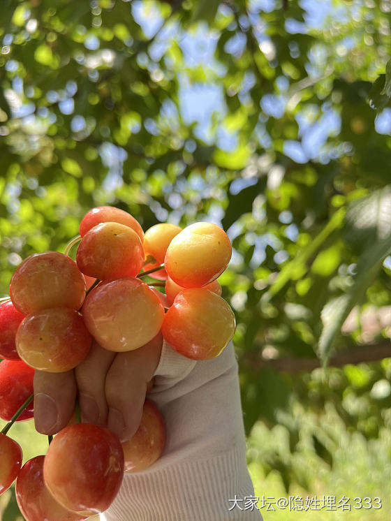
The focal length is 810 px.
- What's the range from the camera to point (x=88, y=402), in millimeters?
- 249 millimeters
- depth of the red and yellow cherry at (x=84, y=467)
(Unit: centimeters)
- 23 centimeters
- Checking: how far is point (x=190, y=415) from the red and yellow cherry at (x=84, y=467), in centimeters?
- 7 centimeters
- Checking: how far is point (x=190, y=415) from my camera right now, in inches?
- 12 inches
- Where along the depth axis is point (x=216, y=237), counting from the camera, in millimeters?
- 250 millimeters
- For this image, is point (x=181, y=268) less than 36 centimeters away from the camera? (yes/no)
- yes
